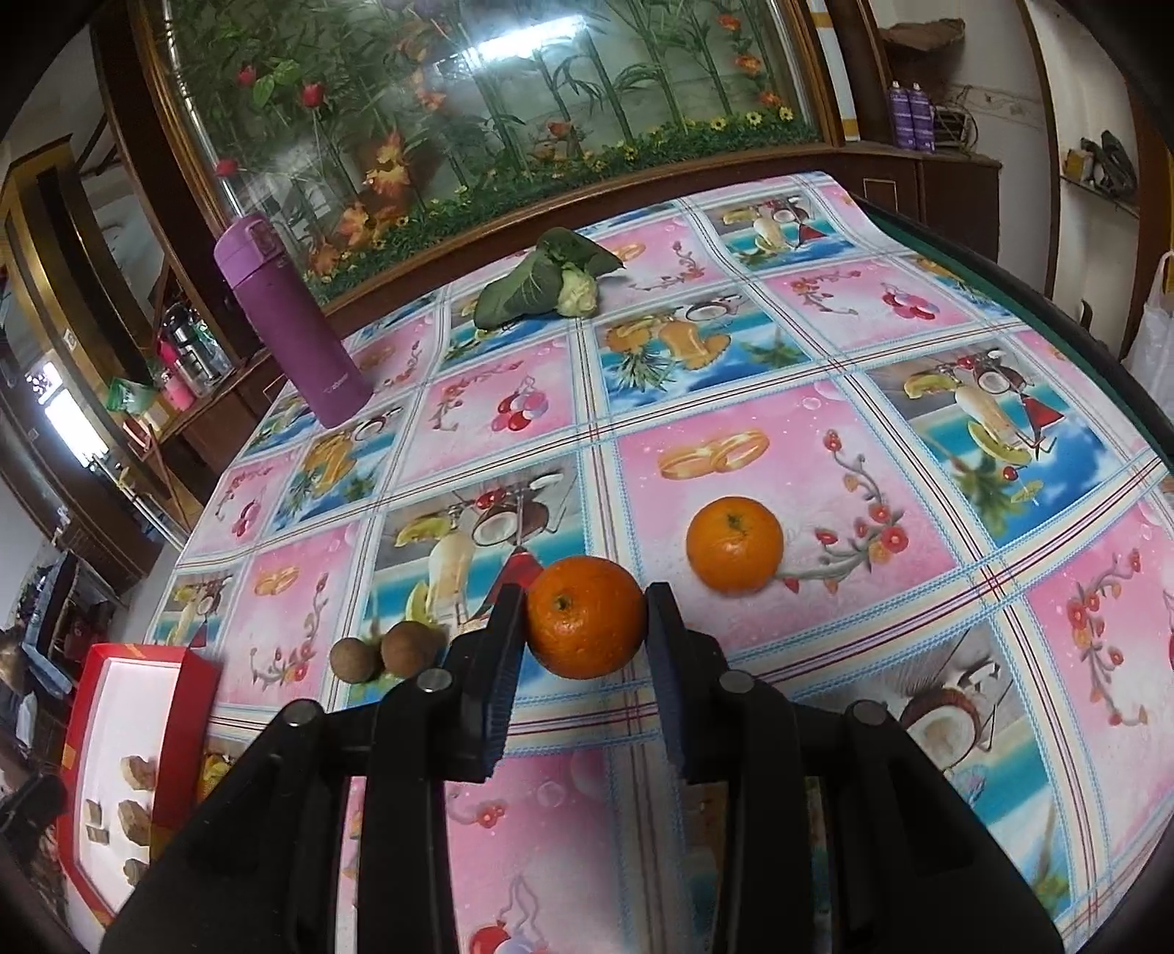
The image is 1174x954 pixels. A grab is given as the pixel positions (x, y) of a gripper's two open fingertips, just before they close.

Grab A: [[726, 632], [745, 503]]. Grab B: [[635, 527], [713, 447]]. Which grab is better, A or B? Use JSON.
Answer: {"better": "A", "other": "misses"}

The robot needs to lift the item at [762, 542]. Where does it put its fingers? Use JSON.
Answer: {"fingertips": [[662, 569], [809, 553]]}

